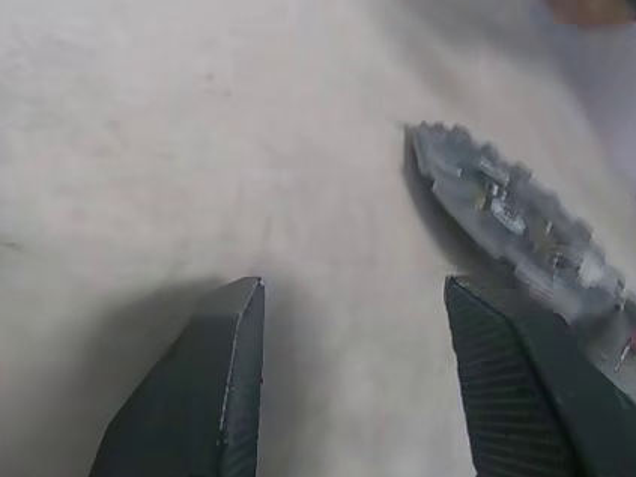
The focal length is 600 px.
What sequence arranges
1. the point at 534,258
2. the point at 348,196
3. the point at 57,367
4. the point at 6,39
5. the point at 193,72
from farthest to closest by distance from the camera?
the point at 534,258 → the point at 348,196 → the point at 193,72 → the point at 6,39 → the point at 57,367

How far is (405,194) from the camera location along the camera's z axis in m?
0.191

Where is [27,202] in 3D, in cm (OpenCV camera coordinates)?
(-4.5, -0.6, 9.0)

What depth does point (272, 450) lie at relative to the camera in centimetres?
9.7

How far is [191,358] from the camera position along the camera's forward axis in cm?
8.3

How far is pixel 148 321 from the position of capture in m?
0.093

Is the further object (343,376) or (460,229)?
(460,229)

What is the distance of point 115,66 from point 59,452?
0.080 metres

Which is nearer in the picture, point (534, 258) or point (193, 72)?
point (193, 72)

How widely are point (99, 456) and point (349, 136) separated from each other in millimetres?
133

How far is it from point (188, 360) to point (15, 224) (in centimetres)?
3.3

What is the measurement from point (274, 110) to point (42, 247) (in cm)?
8.5

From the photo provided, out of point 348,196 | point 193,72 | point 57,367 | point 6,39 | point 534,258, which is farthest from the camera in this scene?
point 534,258

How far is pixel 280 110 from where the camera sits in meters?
0.162

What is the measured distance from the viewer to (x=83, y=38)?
0.389 feet

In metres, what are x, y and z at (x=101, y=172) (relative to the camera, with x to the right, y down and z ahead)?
(-0.038, -0.012, 0.104)

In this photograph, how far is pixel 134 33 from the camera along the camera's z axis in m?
0.132

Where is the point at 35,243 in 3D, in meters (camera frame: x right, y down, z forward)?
(-0.042, 0.001, 0.087)

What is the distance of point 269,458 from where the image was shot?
96 mm

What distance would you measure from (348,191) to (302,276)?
42 millimetres

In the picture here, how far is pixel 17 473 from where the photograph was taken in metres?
0.068

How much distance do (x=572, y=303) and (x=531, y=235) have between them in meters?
0.030

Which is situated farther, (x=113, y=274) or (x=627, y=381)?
(x=627, y=381)
